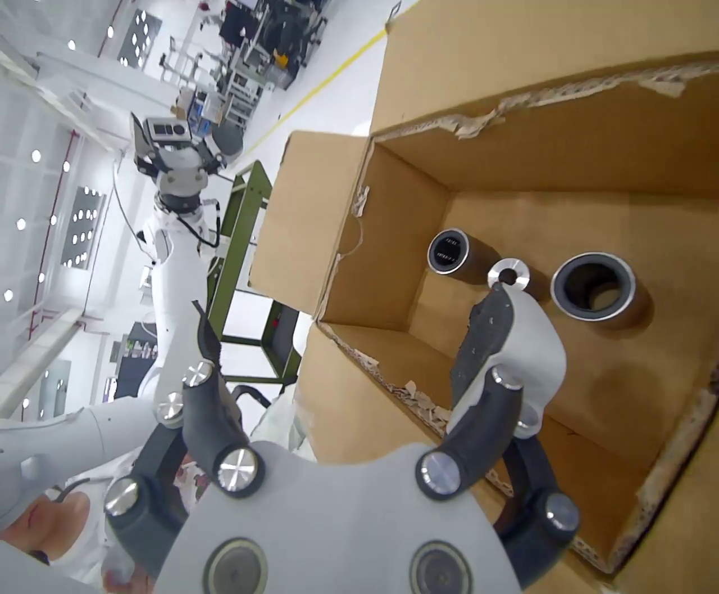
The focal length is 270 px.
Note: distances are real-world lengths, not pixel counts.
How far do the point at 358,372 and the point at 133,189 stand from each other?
6.961 meters

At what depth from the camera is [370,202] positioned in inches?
12.69

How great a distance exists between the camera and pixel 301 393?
324mm

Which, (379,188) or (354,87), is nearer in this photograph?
(379,188)

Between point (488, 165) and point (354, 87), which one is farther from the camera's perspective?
point (354, 87)

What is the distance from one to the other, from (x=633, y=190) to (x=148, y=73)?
6807mm

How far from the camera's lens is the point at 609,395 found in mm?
210

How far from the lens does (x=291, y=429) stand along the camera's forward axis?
751mm

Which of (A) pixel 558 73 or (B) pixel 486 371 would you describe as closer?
(B) pixel 486 371

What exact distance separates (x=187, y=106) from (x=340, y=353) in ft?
18.439

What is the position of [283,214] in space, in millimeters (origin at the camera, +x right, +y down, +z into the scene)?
(-93, -93, 356)

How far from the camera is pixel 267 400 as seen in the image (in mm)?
957

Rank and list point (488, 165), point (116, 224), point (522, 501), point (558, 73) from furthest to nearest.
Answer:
point (116, 224), point (488, 165), point (558, 73), point (522, 501)

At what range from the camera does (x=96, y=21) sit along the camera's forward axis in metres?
3.991

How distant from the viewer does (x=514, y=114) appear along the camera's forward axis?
7.13 inches

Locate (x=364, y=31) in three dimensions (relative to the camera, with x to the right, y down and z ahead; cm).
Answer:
(9.0, -203.5, 204.9)

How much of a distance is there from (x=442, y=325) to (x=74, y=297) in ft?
25.134

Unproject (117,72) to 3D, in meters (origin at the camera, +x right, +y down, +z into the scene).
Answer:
(-3.982, -3.576, 4.094)

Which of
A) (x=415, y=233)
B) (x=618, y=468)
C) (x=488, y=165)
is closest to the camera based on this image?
(x=618, y=468)

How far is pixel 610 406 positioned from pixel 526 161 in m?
0.225

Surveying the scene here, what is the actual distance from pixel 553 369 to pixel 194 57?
6.098 metres

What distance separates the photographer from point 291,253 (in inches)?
13.79

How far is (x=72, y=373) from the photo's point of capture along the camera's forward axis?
15.653 feet
